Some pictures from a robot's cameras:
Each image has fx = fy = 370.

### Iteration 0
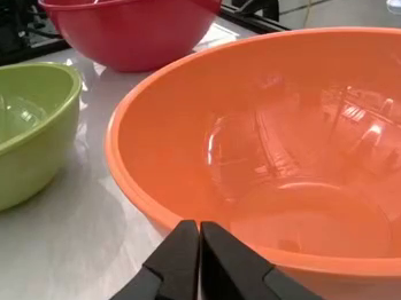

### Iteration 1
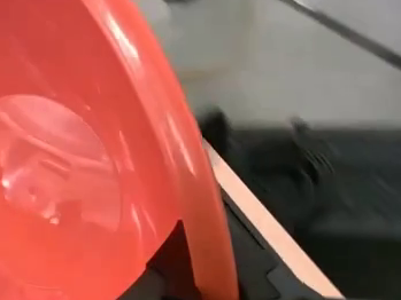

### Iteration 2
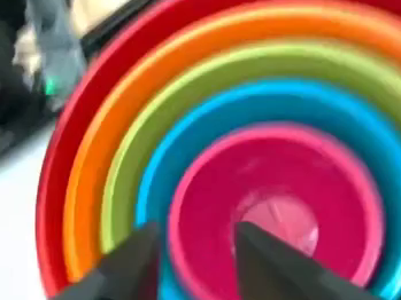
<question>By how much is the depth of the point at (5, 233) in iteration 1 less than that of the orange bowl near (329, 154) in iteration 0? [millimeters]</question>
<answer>116 mm</answer>
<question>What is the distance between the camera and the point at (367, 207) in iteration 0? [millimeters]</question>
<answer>232 mm</answer>
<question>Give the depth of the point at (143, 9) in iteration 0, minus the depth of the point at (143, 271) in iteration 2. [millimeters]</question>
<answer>306 mm</answer>
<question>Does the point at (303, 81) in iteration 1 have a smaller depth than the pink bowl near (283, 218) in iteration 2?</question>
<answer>No</answer>
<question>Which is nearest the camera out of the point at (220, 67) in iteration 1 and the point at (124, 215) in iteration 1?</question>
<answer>The point at (124, 215) in iteration 1</answer>
